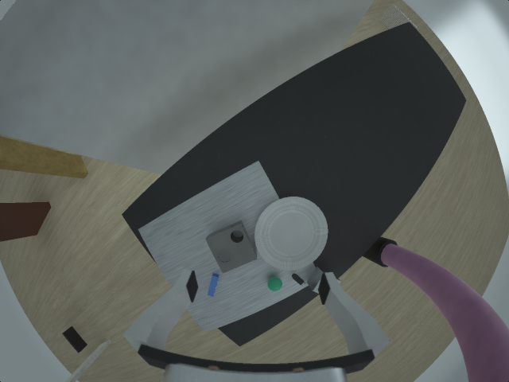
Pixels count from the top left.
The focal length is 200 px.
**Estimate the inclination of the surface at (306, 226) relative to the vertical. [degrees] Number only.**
88

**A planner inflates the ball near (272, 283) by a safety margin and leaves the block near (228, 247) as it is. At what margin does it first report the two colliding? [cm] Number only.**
8

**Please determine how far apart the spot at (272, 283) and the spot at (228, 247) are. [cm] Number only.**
15

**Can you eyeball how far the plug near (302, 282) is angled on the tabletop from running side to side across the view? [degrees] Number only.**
45

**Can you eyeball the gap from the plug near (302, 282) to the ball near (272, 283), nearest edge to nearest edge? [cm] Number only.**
3

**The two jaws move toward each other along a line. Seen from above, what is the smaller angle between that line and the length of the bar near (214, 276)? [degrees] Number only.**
75

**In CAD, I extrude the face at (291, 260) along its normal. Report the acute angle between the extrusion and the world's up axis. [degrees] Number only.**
24

